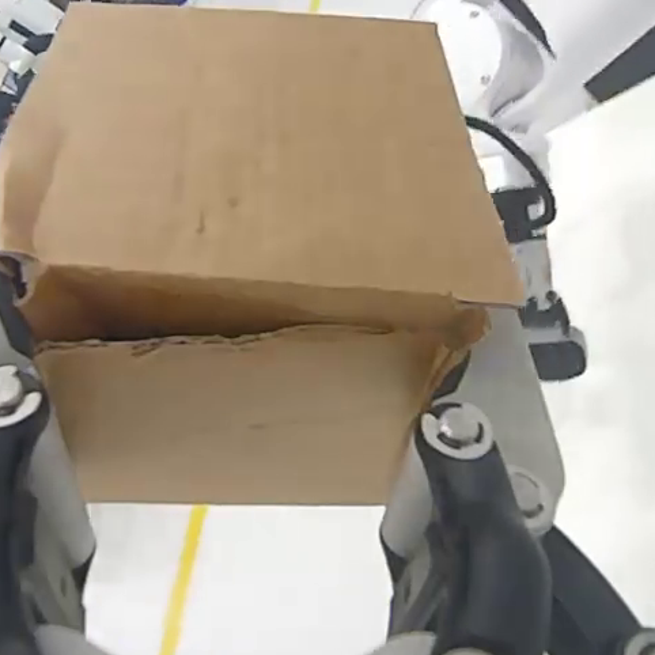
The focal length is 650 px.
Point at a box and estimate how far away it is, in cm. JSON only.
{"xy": [250, 235], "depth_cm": 10.1}
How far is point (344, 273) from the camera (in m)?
0.10
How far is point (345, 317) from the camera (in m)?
0.10
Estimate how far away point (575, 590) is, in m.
0.08
